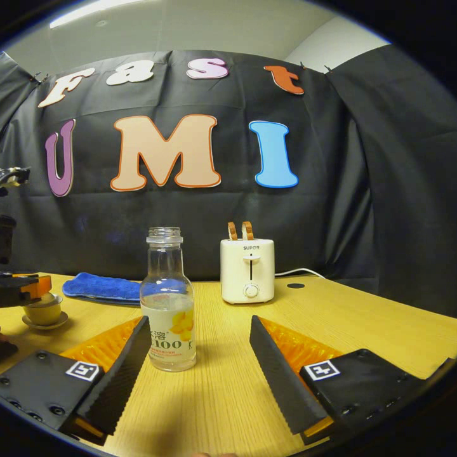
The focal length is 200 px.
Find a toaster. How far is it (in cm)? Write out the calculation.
Location: (247, 270)
Edge pixels: (220, 263), (275, 263)
Span in the image = 275 − 220 = 55 px
Real span ≈ 14.7 cm
Depth = focal length × real span / span in the image = 200 × 14.7 / 55 = 53.5 cm
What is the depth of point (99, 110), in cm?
68.5
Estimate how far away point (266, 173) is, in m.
0.735
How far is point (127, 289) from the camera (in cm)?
53.5
